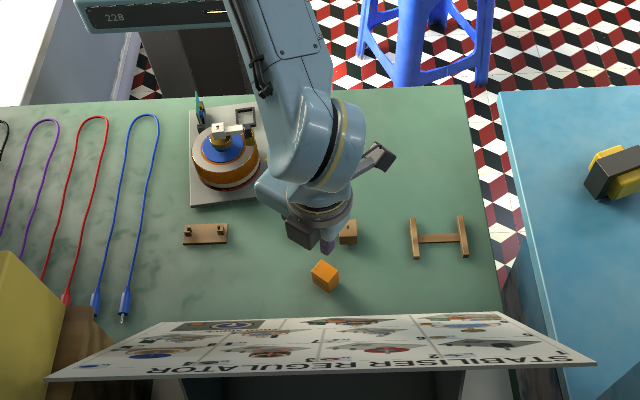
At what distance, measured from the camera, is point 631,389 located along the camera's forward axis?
489 millimetres

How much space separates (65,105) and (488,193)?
120.2 cm

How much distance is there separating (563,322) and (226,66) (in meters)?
1.10

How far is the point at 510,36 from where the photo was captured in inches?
83.69

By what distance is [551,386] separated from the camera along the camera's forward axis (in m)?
0.69

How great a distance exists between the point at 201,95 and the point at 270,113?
1.12m

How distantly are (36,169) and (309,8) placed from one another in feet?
1.88

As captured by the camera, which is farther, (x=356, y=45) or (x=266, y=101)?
(x=356, y=45)

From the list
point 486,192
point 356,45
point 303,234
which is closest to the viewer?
point 303,234

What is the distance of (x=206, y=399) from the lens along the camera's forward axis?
25.13 inches

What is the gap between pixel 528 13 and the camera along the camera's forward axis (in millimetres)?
2184

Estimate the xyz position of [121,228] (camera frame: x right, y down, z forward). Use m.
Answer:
(-0.278, 0.040, 0.859)

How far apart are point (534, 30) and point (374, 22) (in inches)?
22.56

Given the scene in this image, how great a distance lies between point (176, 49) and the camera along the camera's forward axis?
1485 mm

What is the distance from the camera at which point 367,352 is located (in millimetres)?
526

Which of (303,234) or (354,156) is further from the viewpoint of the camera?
(303,234)

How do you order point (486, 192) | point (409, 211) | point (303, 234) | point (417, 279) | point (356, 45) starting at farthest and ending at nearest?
point (356, 45), point (486, 192), point (409, 211), point (417, 279), point (303, 234)

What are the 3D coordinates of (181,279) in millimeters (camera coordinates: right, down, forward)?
(-183, 105, 810)

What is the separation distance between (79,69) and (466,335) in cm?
147.5

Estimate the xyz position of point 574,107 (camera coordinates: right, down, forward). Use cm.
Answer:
(34.9, -12.7, 84.1)

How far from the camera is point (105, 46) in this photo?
1914mm

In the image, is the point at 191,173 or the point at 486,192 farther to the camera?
the point at 486,192

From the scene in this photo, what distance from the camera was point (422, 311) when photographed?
30.15 inches
